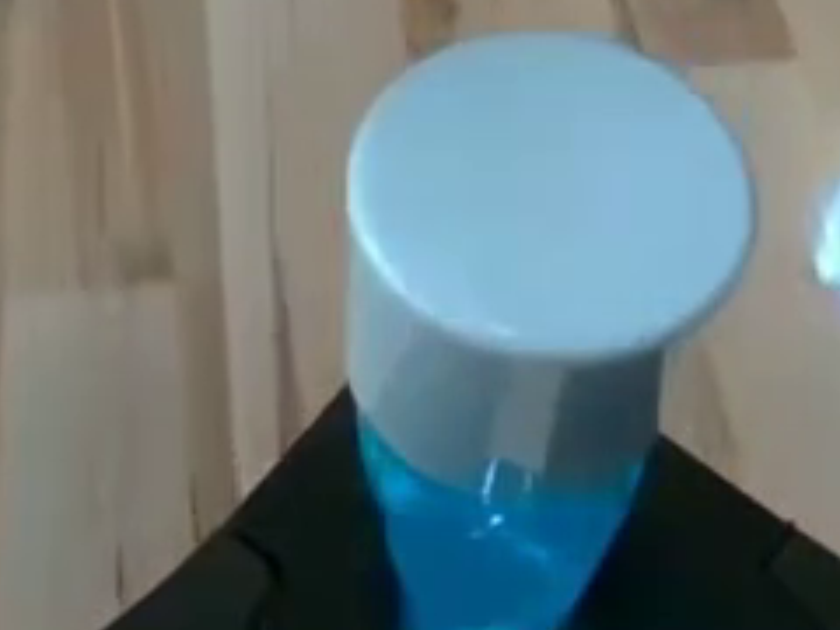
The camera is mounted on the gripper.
Looking through the camera, the grey cap seen at (533, 320) is about six centimetres away.
Width-wise, the grey cap seen at (533, 320) comes in at two centimetres.
